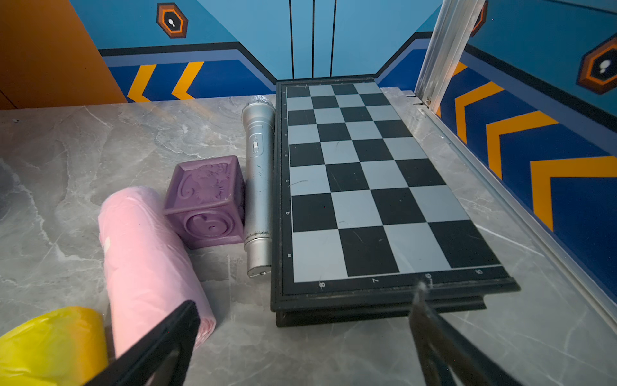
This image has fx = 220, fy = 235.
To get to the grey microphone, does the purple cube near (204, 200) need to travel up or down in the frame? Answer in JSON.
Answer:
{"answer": "up"}
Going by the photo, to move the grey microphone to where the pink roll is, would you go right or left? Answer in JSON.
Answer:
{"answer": "left"}
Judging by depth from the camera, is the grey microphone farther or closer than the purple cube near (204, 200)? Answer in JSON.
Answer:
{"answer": "farther"}
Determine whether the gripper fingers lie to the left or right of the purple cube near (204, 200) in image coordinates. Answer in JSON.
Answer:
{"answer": "right"}
